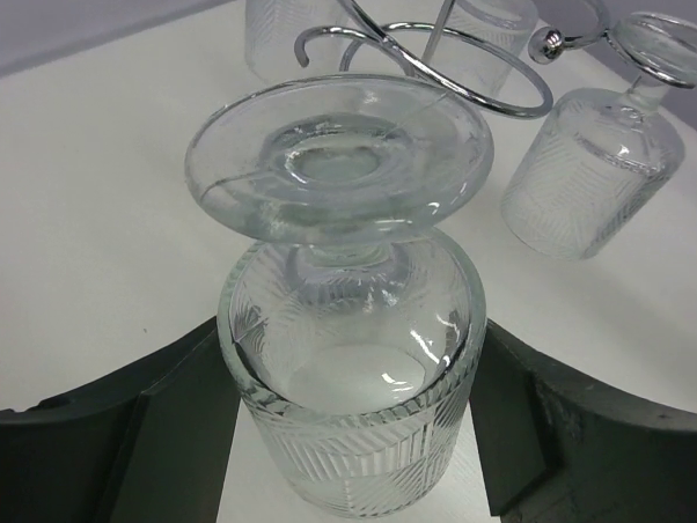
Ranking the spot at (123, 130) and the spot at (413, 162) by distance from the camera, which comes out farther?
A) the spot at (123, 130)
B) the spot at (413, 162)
A
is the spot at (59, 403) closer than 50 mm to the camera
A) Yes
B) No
B
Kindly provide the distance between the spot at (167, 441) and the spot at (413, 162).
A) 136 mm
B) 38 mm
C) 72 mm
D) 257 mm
C
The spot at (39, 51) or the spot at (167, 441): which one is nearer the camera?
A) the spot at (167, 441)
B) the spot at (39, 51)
A
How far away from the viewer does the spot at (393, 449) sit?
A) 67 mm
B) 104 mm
B
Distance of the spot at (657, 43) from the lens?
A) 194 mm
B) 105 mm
A
